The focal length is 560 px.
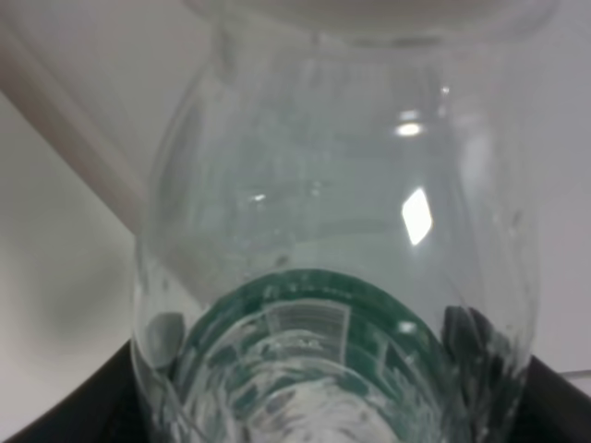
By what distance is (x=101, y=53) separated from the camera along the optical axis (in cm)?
28.9

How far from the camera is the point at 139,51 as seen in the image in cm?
28.7

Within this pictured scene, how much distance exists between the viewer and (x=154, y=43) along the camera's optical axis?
285 millimetres

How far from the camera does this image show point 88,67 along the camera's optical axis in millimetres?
290

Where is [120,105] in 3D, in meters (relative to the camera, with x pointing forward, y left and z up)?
(0.296, 0.092, 0.061)

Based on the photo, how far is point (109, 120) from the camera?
297 mm

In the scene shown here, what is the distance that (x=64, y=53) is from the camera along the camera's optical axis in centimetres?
28.7

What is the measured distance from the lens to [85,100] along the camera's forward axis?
0.966 ft

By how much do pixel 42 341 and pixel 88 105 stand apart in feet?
0.399

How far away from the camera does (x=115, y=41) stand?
0.939 feet

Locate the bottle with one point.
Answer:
[332,231]

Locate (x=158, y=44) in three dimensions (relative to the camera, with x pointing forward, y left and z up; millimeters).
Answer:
(285, 70, 89)
